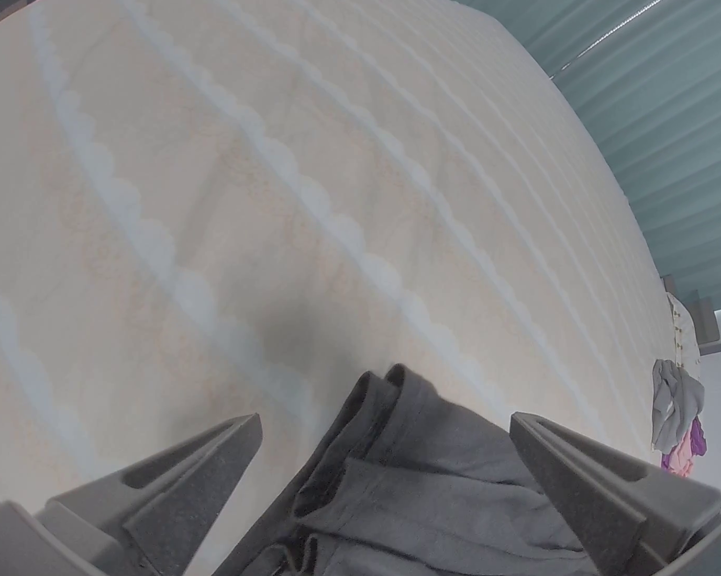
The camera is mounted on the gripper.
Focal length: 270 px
Checking point (419, 372) against point (588, 305), the one with less depth is point (419, 372).
The estimated depth of point (318, 182) from the camera is 14.8 centimeters.
Relative to the camera, point (574, 440) sits at a depth of 5.9 centimeters.
A string stretched from point (259, 190) to point (588, 305) would measure 37.3 centimeters.
Point (215, 234) has a depth from the camera of 11.6 centimeters.
